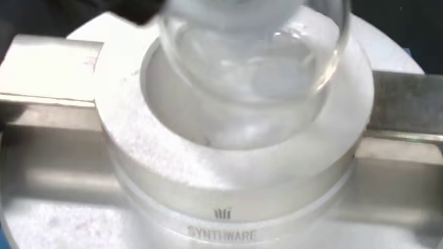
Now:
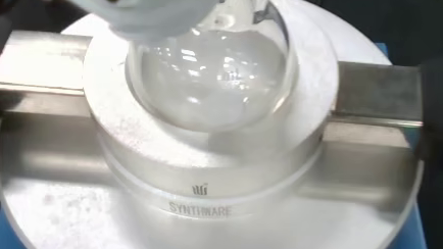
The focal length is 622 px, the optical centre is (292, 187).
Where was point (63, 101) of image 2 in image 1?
[72, 114]
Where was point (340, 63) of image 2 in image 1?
[374, 73]
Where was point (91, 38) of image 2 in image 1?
[102, 44]
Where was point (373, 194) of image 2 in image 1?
[409, 216]
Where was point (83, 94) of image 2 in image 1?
[94, 106]
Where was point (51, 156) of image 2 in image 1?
[57, 174]
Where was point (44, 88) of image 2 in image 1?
[50, 99]
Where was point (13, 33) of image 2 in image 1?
[17, 37]
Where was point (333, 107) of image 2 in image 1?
[368, 122]
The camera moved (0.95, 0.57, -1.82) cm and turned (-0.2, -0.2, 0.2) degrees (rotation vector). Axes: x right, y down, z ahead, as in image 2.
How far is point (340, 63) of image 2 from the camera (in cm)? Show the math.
Same point in image 1: (374, 73)
Lens distortion: small
Without the rotation = (374, 73) rotated by (0.2, 0.2, -0.2) degrees = (376, 70)
Disparity in x = 376 - 340 = 36 px
Pixels from centre = 376 - 292 = 84 px
Depth = (focal length × move right - pixels from centre × move ahead) / disparity = (622 × 0.95 - 84 × (-1.82)) / 36 = (590.9 - (-152.88)) / 36 = 743.78 / 36 = 20.7 cm
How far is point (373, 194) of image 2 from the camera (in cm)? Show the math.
Same point in image 1: (409, 216)
Lens distortion: small
Without the rotation = (409, 216) rotated by (0.2, 0.2, -0.2) degrees = (411, 213)
Disparity in x = 411 - 373 = 38 px
Pixels from centre = 411 - 292 = 119 px
Depth = (focal length × move right - pixels from centre × move ahead) / disparity = (622 × 0.95 - 119 × (-1.82)) / 38 = (590.9 - (-216.58)) / 38 = 807.48 / 38 = 21.2 cm
